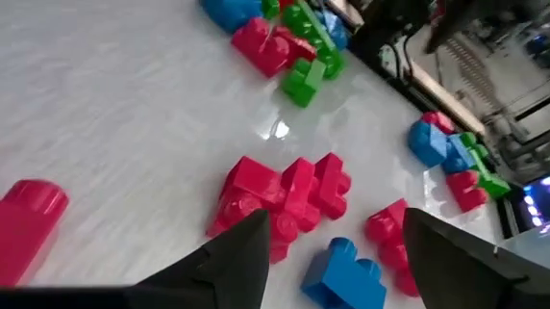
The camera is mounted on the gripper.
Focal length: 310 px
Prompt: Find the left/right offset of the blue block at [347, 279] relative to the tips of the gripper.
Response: 2.3 cm right.

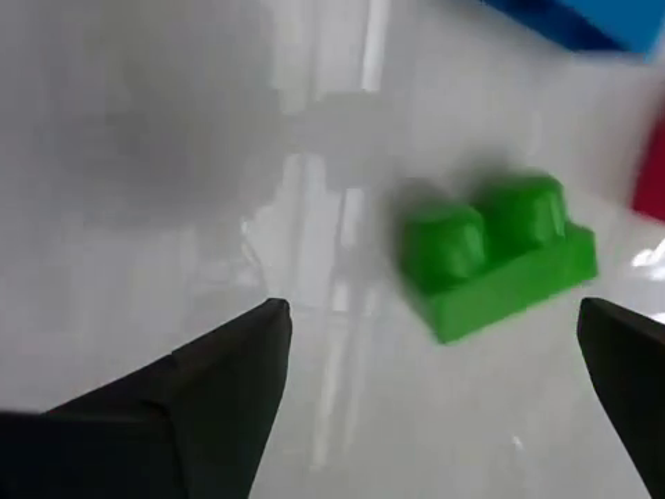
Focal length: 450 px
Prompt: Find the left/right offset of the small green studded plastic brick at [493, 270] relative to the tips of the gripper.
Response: 2.2 cm right.

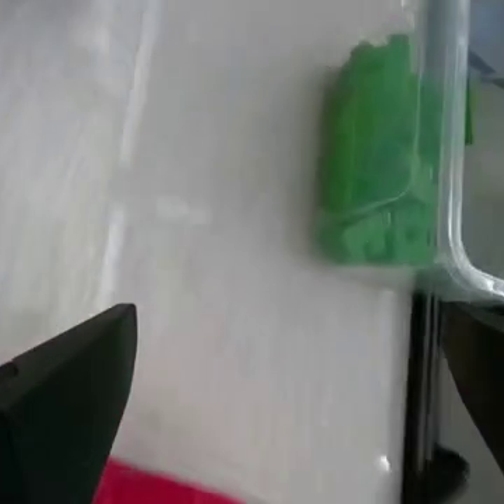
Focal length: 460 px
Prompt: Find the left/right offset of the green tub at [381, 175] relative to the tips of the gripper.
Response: 9.8 cm right.

